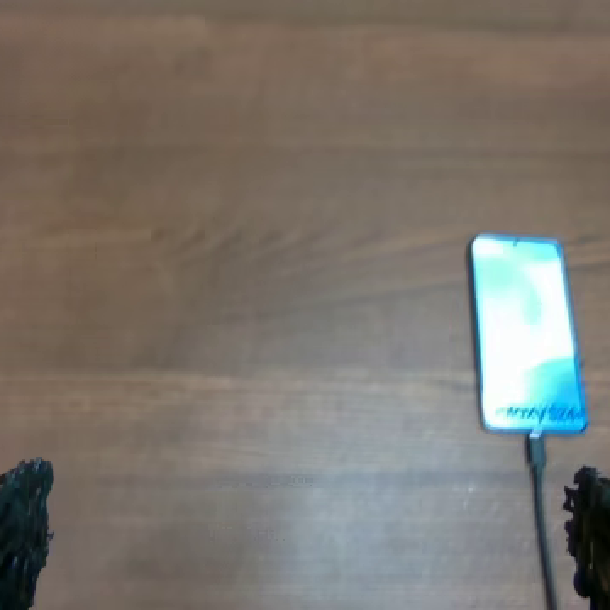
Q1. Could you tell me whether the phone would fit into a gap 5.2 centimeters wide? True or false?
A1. false

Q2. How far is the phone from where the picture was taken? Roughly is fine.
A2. 42 centimeters

